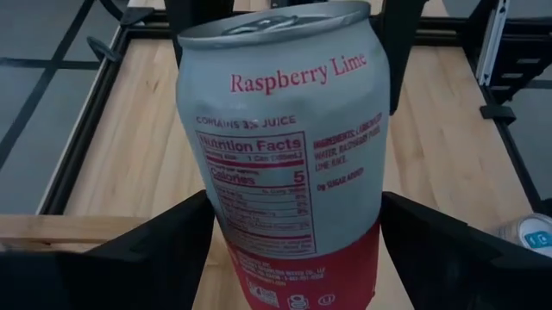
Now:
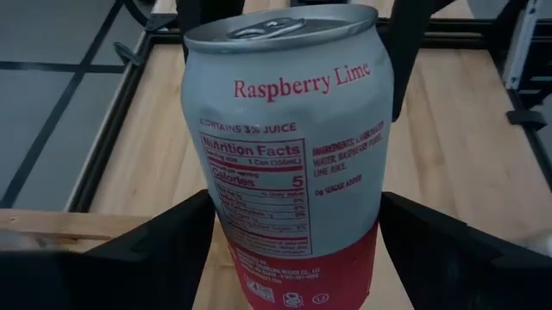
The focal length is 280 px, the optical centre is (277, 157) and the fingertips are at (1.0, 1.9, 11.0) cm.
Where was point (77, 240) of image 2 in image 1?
[50, 244]
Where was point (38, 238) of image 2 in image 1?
[6, 244]
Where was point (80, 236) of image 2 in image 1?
[54, 240]
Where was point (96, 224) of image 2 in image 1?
[72, 226]
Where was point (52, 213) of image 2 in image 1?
[21, 217]
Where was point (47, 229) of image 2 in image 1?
[15, 234]
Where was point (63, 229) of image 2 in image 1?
[34, 233]
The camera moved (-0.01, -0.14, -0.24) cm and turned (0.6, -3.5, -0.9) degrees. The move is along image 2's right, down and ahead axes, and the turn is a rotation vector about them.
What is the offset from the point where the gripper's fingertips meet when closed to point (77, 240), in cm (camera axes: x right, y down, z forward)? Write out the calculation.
Match in image 1: (50, 244)
Lens distortion: small
Without the rotation = (50, 244) rotated by (-0.6, 3.5, 0.9) degrees = (75, 240)
Parallax in x = 75 - 77 = -2 px, too small to triangulate
Estimated depth ≈ 24.4 cm
Right of the camera ≈ -17.7 cm
Down from the camera ≈ 7.4 cm
Offset = (right, down, depth) - fingertips = (-17.7, 7.4, 24.4) - (1.0, 1.9, 11.0) = (-18.7, 5.5, 13.4) cm
Between the fingers? no
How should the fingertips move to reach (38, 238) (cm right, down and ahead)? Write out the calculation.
Match in image 1: (6, 244)
Lens distortion: small
Without the rotation = (6, 244) rotated by (-0.6, 3.5, 0.9) degrees = (35, 238)
Parallax in x = 35 - 38 = -3 px, too small to triangulate
Estimated depth ≈ 24.1 cm
Right of the camera ≈ -20.9 cm
Down from the camera ≈ 7.1 cm
Offset = (right, down, depth) - fingertips = (-20.9, 7.1, 24.1) - (1.0, 1.9, 11.0) = (-21.9, 5.2, 13.1) cm
Between the fingers? no
